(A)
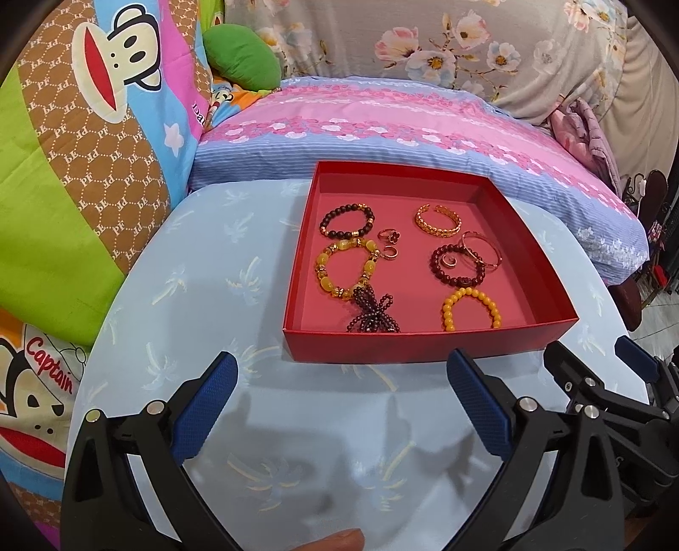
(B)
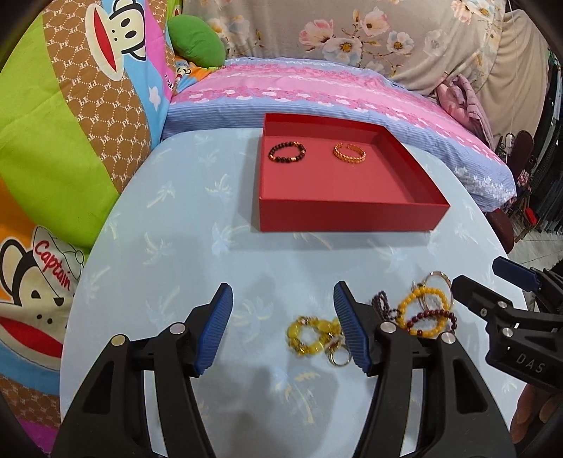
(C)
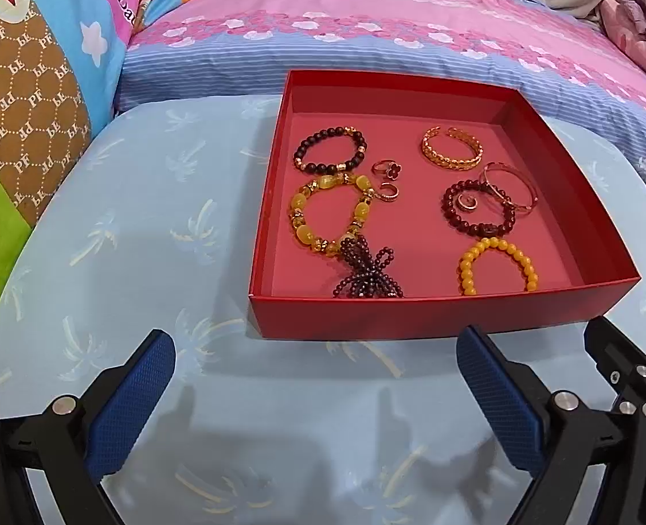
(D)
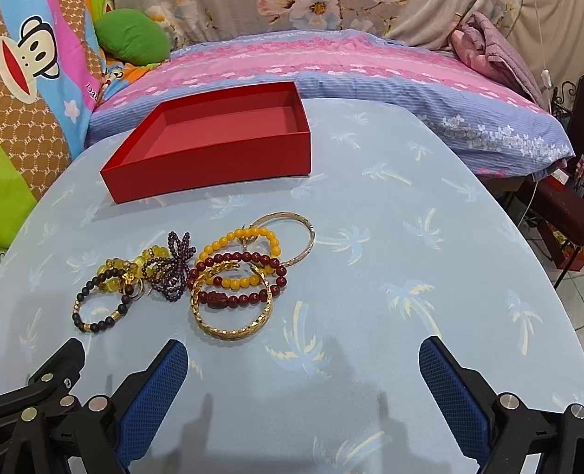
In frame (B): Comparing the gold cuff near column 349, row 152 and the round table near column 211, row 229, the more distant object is the gold cuff.
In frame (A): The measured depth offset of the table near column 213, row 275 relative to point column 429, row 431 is 90 millimetres.
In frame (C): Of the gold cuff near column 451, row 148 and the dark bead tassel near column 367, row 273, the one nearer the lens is the dark bead tassel.
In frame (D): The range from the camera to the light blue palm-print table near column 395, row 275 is 209 millimetres.
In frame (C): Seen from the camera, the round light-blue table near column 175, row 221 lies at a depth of 245 millimetres.
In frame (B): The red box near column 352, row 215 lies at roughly 219 millimetres from the camera.
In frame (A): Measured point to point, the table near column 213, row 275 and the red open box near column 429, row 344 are 209 millimetres apart.
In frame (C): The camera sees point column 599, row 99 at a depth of 362 millimetres.
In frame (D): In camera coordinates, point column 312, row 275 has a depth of 214 millimetres.
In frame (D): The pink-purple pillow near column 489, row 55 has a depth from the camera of 670 millimetres.
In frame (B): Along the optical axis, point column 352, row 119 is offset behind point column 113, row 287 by 265 millimetres.
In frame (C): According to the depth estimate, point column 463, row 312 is 168 millimetres from the camera.
